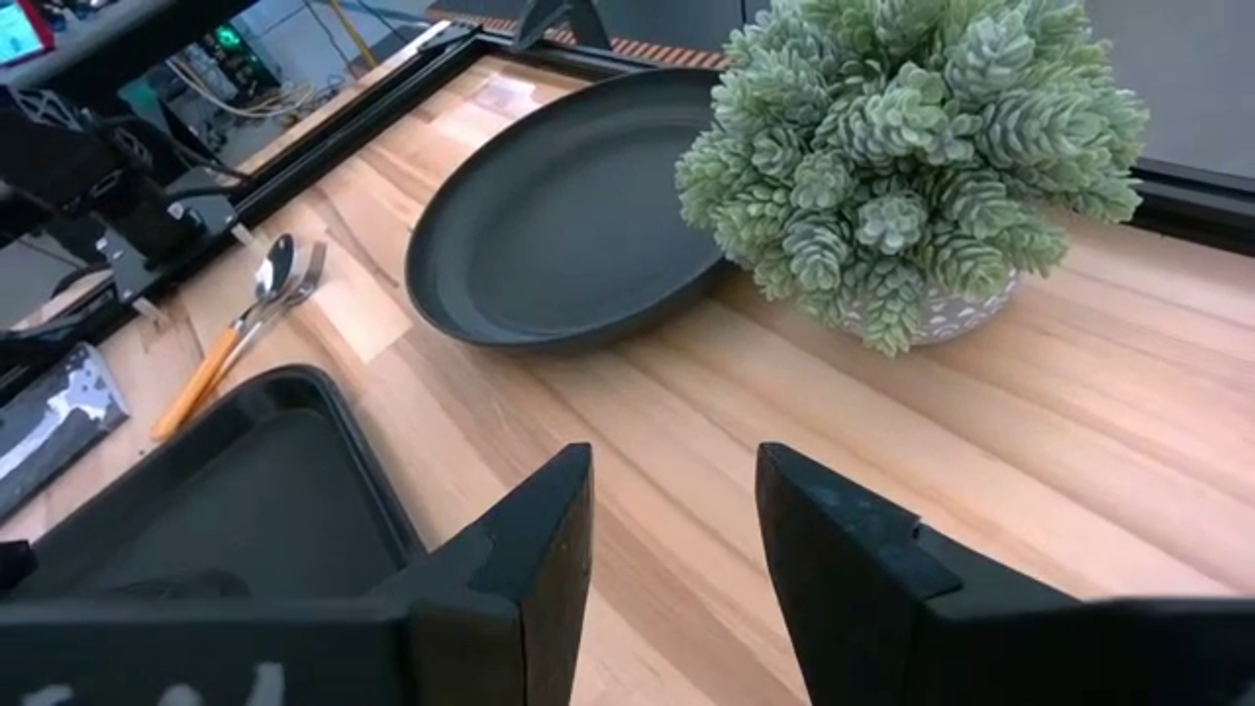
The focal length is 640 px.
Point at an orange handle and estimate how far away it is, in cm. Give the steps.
Pixel: (177, 414)
Endpoints: (158, 439), (238, 328)
Size in pixels = √((238 - 158)² + (439 - 328)²) = 137 px
Actual size ≈ 9.5 cm
Depth = focal length · actual size / size in pixels = 640 · 9.5 / 137 = 44.4 cm
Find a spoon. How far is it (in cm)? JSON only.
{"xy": [271, 275], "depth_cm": 50.7}
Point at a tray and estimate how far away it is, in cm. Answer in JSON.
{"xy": [259, 503], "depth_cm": 36.4}
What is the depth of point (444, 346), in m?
0.395
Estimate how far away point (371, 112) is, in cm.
64.0
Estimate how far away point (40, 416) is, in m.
0.510
